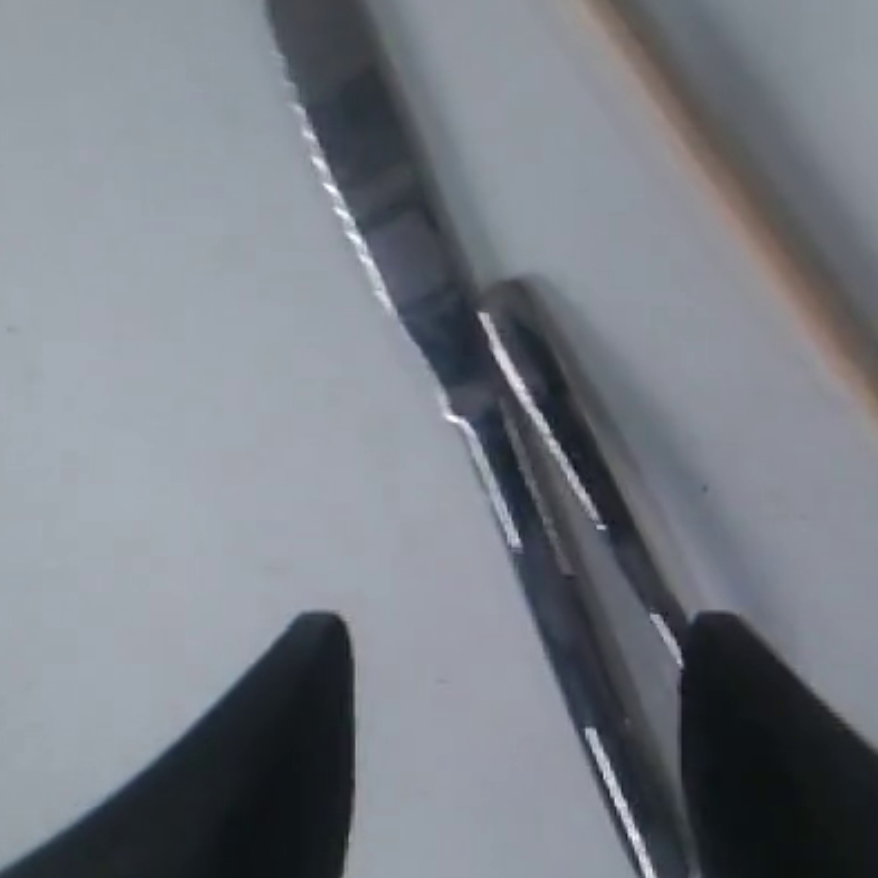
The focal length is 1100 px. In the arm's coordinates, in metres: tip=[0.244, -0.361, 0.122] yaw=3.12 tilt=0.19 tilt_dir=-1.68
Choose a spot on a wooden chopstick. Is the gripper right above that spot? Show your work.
Wooden chopstick: at (796, 293)
Spot straight below the gripper: (504, 489)
Offset right in the image ~ 0.052 m
Offset up in the image ~ 0.037 m
Image right, in the arm's axes = (cos(yaw), sin(yaw)) = (cos(3.12), sin(3.12)) = (-1.000, 0.022)
Image up, in the arm's axes = (-sin(yaw), cos(yaw)) = (-0.022, -1.000)
Move = offset right * image right + offset up * image up = 0.052 * (-1.000, 0.022) + 0.037 * (-0.022, -1.000) = (-0.053, -0.036) m
Target = tip + move = (0.244, -0.361) + (-0.053, -0.036) = (0.191, -0.397) m
Length of the move = sqrt((-0.053)**2 + (-0.036)**2) = 0.064 m
Lined up (within 0.02 m)? 0.064 >= 0.02, so no
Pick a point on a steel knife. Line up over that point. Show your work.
Steel knife: at (365, 161)
Spot straight below the gripper: (504, 489)
Offset right in the image ~ -0.025 m
Offset up in the image ~ 0.060 m
Image right, in the arm's axes = (cos(yaw), sin(yaw)) = (cos(3.12), sin(3.12)) = (-1.000, 0.022)
Image up, in the arm's axes = (-sin(yaw), cos(yaw)) = (-0.022, -1.000)
Move = offset right * image right + offset up * image up = -0.025 * (-1.000, 0.022) + 0.060 * (-0.022, -1.000) = (0.024, -0.061) m
Target = tip + move = (0.244, -0.361) + (0.024, -0.061) = (0.268, -0.422) m
Length of the move = sqrt(0.024**2 + (-0.061)**2) = 0.066 m
Already lined up (within 0.02 m)? 0.066 >= 0.02, so no
